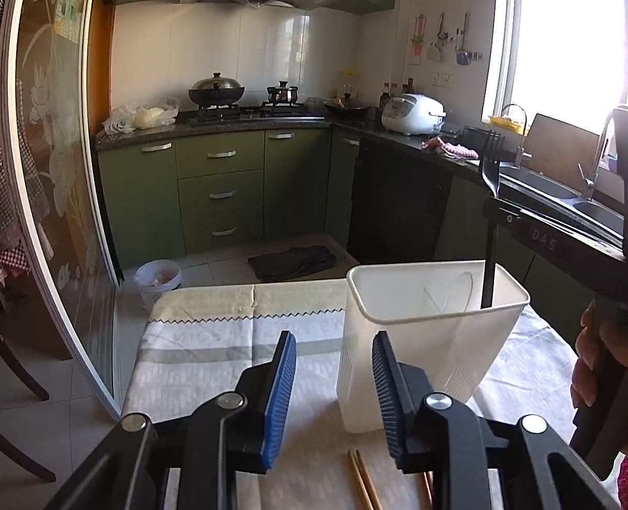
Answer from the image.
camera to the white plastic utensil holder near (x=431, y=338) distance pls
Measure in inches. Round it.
The camera is 8 in from the white plastic utensil holder near (x=431, y=338).

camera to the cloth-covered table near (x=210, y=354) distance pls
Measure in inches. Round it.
The camera is 14 in from the cloth-covered table near (x=210, y=354).

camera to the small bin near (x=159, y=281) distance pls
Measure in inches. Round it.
The camera is 57 in from the small bin near (x=159, y=281).

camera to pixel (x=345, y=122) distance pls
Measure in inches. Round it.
The camera is 67 in from pixel (x=345, y=122).

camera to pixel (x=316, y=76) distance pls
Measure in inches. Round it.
The camera is 81 in from pixel (x=316, y=76).

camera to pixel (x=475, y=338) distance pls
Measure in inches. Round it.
The camera is 8 in from pixel (x=475, y=338).

